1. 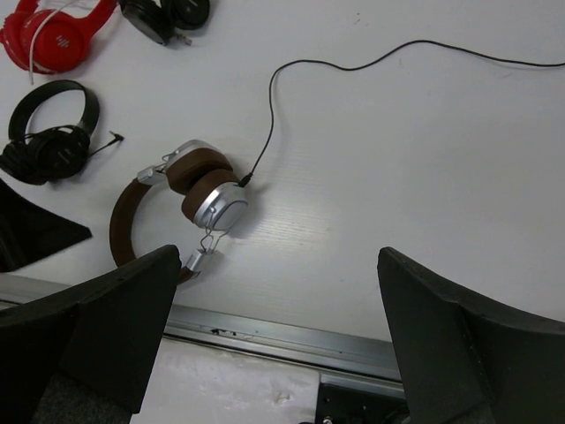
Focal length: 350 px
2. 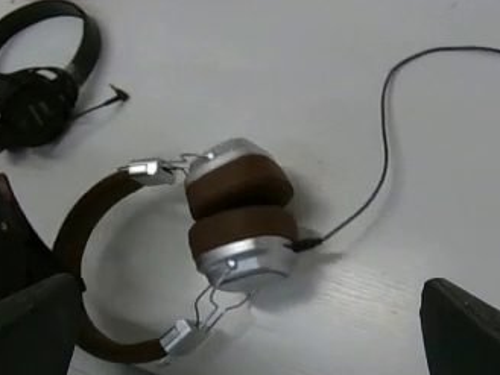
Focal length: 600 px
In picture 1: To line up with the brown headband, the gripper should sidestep left.
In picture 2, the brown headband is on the left.
